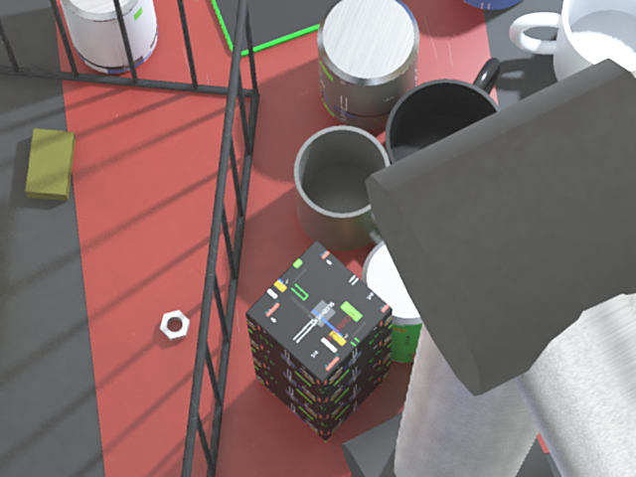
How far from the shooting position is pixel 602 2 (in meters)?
1.998

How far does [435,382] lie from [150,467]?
614 millimetres

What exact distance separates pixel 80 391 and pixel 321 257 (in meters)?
0.270

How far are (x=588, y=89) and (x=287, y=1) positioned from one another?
937 millimetres

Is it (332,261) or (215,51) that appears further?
(215,51)

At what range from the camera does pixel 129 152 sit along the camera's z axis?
1992mm

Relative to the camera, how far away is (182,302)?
195.9 centimetres

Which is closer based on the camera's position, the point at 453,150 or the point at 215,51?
the point at 453,150

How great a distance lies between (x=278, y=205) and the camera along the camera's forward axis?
197.9cm

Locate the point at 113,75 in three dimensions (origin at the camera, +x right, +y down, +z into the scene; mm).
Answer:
(-156, -125, 2010)

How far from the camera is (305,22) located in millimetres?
2011

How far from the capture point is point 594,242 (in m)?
1.073

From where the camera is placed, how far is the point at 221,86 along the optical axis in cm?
199.9

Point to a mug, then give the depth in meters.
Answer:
[589,30], 2.011 meters

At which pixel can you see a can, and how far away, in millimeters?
(367, 60), 1893 millimeters

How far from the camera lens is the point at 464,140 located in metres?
1.099

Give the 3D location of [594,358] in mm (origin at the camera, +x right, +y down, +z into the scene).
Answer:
(115, 50, 1088)

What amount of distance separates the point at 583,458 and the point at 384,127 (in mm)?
905
